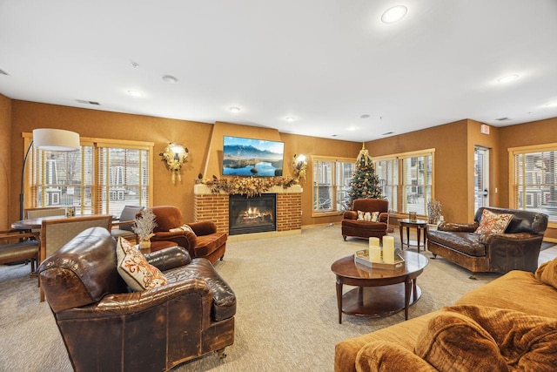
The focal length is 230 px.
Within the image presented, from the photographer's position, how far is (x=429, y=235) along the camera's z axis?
3.93 meters

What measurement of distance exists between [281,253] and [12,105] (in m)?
5.39

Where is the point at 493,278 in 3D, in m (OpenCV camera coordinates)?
(2.87, 1.24, 3.14)

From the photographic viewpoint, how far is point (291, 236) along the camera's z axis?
18.6 ft

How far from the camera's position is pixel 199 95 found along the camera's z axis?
12.8 ft

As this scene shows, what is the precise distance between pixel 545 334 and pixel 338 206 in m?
6.74

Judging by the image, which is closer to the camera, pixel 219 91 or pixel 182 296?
pixel 182 296

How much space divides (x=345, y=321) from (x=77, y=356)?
196 cm

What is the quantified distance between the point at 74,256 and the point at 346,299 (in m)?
2.33

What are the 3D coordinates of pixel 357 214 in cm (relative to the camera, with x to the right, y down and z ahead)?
(180, 66, 535)

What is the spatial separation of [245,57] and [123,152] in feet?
11.8

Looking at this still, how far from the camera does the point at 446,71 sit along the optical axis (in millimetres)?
3051

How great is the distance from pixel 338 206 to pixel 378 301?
5.05 m

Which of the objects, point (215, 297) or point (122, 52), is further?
point (122, 52)

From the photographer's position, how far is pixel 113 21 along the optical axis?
217 cm

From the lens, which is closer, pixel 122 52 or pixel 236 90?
pixel 122 52

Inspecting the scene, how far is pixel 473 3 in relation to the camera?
6.34 ft

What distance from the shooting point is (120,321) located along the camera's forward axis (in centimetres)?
136

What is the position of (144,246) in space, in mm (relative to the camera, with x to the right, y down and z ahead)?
(-1503, 676, 2637)

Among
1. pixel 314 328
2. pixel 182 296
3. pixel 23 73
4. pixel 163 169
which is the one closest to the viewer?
pixel 182 296

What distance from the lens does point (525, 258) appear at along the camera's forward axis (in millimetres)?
3041

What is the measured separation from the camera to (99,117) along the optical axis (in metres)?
4.65

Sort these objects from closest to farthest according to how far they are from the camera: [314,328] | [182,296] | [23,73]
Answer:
1. [182,296]
2. [314,328]
3. [23,73]
